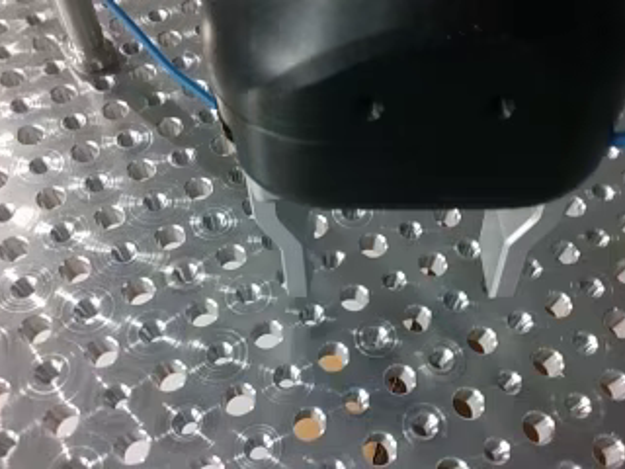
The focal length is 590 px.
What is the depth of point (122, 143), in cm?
20.2
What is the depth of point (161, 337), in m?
0.169
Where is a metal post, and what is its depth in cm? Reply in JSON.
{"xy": [88, 49], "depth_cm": 21.0}
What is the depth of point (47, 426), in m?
0.154
